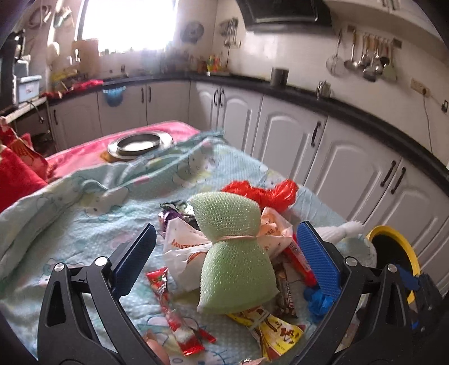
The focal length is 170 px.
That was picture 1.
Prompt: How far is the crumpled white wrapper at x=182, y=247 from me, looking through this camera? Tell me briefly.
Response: It's roughly 179 mm from the lens.

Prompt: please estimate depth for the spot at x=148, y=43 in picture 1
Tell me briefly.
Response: That's 1316 mm.

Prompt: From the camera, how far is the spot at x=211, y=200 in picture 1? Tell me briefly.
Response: Its depth is about 176 mm.

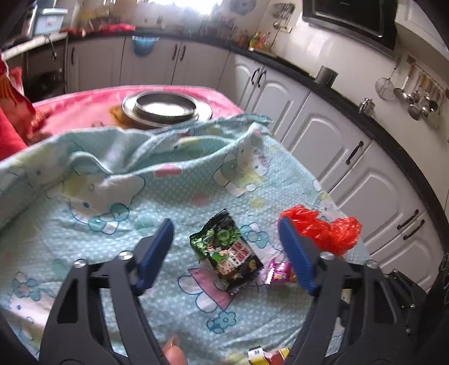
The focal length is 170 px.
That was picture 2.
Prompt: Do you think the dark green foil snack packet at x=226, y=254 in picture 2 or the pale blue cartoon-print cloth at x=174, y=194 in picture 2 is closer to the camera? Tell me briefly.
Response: Closer: the dark green foil snack packet

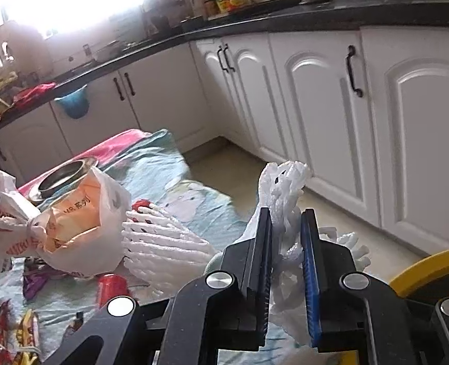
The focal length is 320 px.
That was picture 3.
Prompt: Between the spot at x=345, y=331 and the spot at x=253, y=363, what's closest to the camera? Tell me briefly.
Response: It looks like the spot at x=345, y=331 is nearer.

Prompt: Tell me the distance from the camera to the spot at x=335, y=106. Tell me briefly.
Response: That's 795 mm.

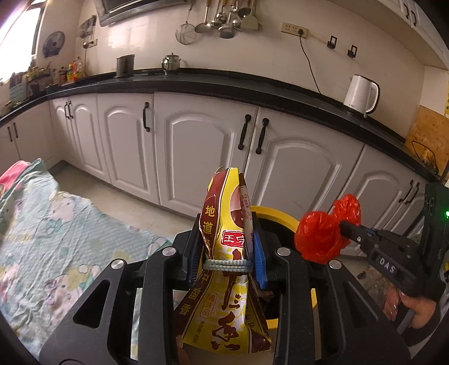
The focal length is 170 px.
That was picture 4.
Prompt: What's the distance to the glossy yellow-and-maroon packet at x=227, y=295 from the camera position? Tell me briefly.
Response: Its depth is about 73 mm.

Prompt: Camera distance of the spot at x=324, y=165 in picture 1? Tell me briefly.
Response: Looks like 727 mm.

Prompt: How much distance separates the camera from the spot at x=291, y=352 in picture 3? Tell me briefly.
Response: 225 mm from the camera.

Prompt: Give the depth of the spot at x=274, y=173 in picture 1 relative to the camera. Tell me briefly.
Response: Around 408 mm.

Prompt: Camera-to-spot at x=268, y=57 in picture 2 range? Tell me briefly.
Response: Estimated at 910 mm.

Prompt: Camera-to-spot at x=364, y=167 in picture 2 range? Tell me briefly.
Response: I'd estimate 558 mm.

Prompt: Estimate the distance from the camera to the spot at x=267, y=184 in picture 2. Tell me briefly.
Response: 272 mm or so.

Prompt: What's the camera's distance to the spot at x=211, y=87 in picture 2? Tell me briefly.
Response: 1336 mm from the camera.

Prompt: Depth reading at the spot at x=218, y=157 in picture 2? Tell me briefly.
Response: That's 236 mm.

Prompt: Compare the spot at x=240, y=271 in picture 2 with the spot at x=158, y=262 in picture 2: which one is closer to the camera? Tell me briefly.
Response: The spot at x=158, y=262 in picture 2 is closest.

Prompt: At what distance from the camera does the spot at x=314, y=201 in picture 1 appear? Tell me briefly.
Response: Its depth is about 340 mm.

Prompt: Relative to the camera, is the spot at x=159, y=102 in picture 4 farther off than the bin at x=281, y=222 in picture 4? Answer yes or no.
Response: Yes.

